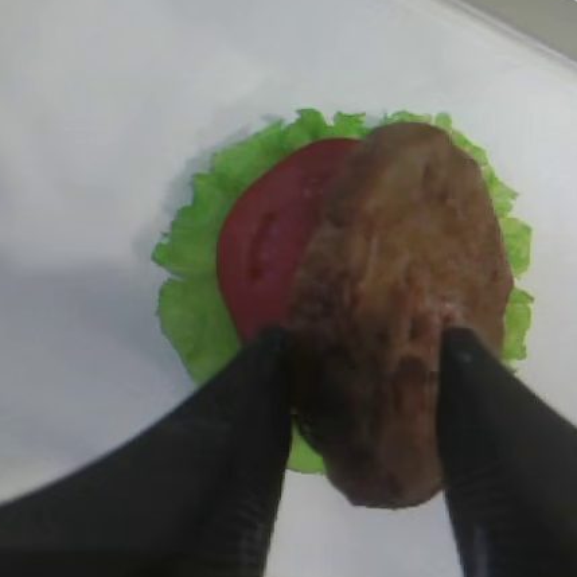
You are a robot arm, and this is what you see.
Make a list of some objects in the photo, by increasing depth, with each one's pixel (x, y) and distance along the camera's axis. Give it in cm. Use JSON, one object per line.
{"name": "red tomato slice", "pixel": [262, 241], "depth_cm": 20.3}
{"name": "green lettuce leaf", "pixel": [194, 316], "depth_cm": 20.9}

